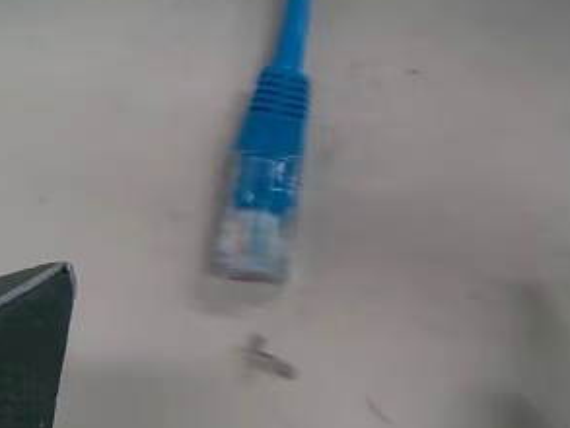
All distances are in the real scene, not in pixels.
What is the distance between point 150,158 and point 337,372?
4.7cm

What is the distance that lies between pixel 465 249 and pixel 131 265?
50mm

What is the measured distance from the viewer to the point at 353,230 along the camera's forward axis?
0.117 m

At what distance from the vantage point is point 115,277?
0.111 m

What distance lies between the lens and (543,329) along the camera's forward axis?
107 millimetres

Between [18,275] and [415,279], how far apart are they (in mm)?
55

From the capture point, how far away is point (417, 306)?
0.109 m

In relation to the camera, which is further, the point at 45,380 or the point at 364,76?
the point at 364,76

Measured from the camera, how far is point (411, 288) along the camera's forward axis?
111 mm

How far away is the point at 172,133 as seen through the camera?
12.9 centimetres

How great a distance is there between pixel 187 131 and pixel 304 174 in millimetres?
21

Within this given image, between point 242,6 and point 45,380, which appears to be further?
point 242,6

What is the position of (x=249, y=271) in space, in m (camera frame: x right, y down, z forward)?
(-0.005, 0.008, 0.112)

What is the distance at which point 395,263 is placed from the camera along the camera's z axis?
0.373 ft

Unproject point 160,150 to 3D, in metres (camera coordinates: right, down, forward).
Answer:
(-0.020, -0.010, 0.126)

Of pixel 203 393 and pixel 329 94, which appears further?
pixel 329 94

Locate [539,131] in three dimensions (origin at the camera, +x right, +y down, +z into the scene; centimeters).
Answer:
(4.3, -1.4, 13.0)

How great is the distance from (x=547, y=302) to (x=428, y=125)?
3.7cm

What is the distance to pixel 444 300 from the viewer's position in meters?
0.110

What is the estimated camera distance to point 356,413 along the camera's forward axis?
100mm

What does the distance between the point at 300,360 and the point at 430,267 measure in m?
0.025
